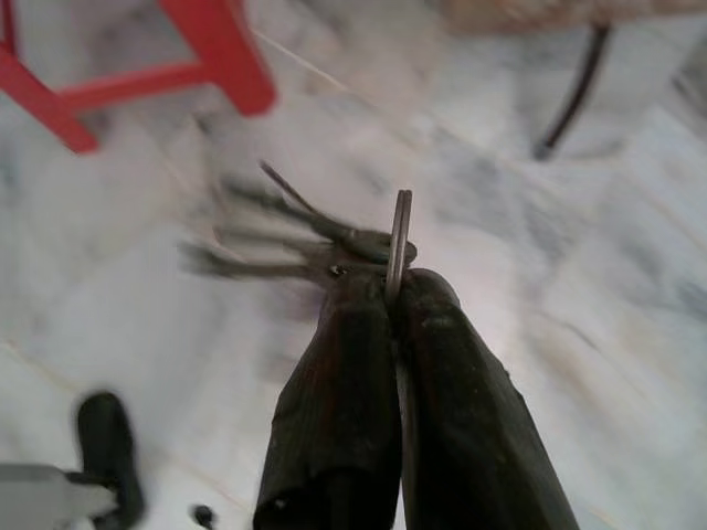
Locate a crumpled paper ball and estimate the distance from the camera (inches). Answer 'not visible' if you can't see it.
not visible
